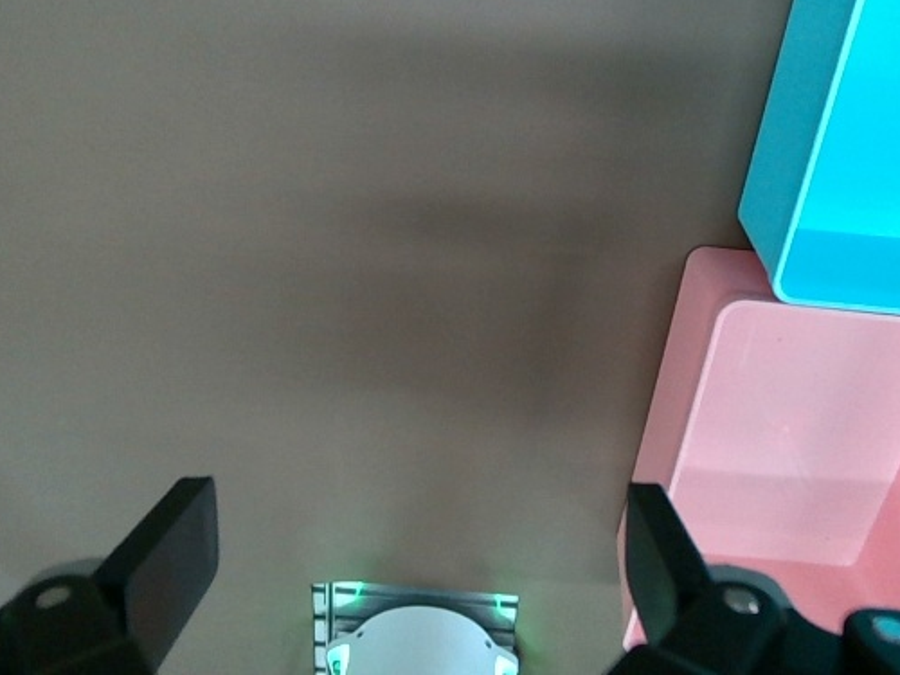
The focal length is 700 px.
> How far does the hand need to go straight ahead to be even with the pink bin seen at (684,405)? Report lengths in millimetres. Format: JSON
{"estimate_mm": 295}
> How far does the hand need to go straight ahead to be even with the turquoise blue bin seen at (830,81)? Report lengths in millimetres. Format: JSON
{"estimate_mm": 212}
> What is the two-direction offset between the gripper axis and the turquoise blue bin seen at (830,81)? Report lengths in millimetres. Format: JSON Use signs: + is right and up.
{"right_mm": 199, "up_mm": 122}
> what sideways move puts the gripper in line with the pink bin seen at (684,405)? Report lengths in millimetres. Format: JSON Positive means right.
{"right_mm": 155}
